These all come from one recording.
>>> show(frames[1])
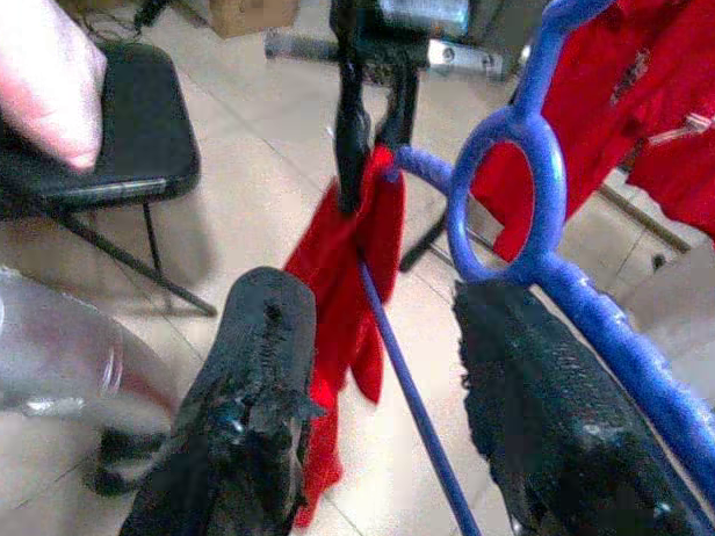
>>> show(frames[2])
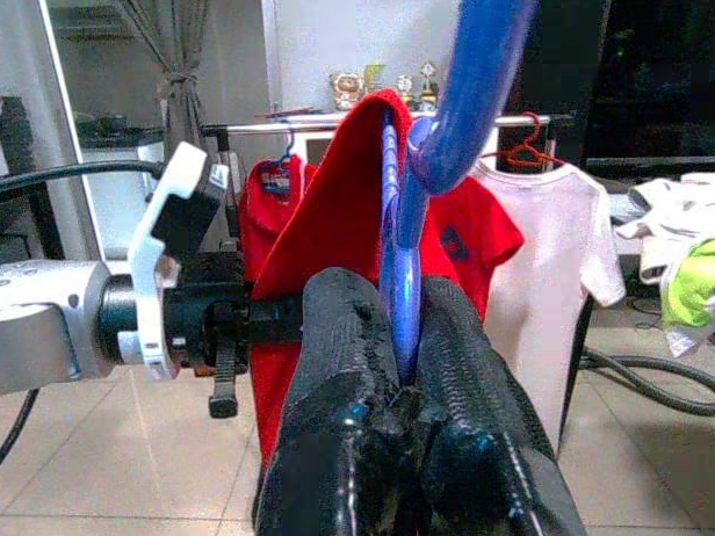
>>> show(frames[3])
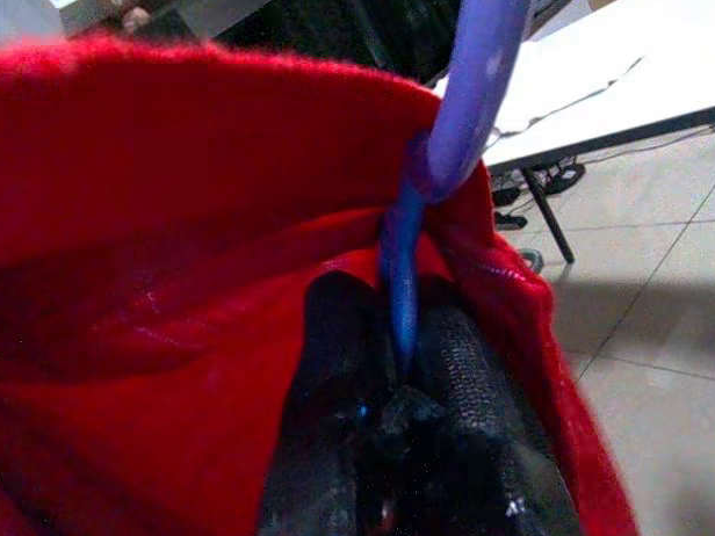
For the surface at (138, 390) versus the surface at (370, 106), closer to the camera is the surface at (370, 106).
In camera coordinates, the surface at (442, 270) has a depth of 0.088 meters.
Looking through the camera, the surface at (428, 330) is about 0.070 meters away.
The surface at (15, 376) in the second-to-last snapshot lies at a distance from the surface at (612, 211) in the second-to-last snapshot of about 0.981 meters.
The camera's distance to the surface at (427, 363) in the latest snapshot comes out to 0.067 meters.
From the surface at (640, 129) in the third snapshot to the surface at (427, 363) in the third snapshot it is 0.512 meters.
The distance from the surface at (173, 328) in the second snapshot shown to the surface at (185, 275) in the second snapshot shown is 0.031 meters.
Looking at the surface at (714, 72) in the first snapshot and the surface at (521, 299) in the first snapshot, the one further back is the surface at (714, 72) in the first snapshot.
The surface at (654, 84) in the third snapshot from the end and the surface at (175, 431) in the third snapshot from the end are 0.943 meters apart.
